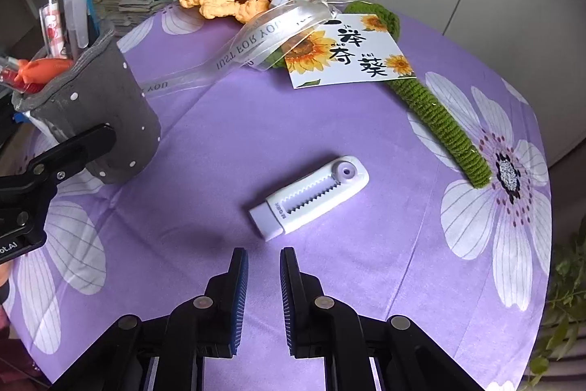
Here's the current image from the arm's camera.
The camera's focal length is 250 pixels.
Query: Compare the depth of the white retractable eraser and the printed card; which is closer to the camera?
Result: white retractable eraser
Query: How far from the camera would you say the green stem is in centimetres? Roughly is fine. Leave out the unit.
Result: 16
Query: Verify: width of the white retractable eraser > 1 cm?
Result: Yes
